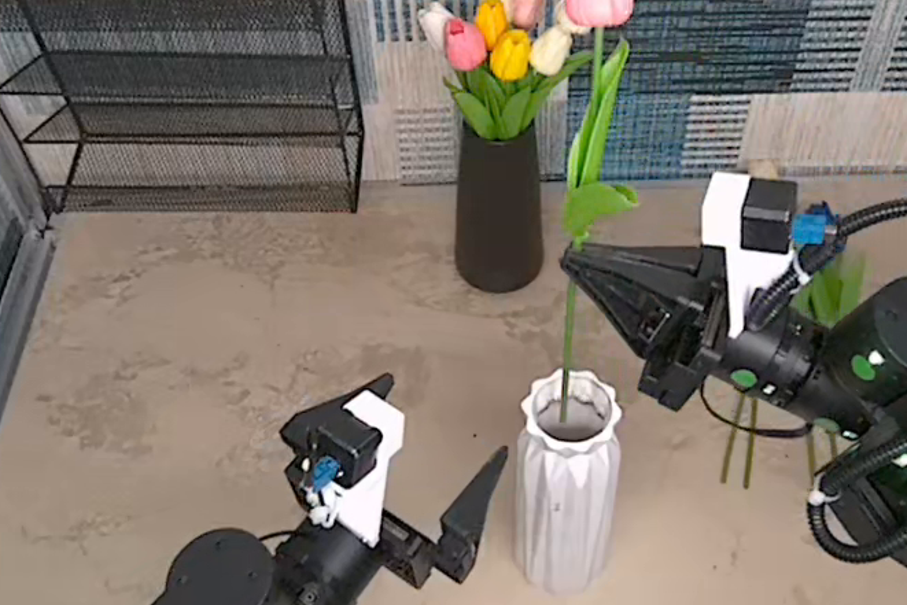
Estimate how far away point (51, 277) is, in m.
1.165
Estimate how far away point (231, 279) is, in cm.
116.3
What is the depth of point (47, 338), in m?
1.106
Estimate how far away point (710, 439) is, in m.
1.029
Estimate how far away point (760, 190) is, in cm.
56.2
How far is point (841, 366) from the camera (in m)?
0.576
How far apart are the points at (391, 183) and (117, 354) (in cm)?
37.9
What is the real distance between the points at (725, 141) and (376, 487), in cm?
79.4
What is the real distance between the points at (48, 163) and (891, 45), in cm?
97.5
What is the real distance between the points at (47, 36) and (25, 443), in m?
0.421
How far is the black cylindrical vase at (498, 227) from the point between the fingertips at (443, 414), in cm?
44.9
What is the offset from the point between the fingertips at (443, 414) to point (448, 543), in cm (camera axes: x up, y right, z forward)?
-7.2, 0.6, -6.2
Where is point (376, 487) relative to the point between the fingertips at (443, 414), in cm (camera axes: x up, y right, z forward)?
-2.9, -3.3, -10.6
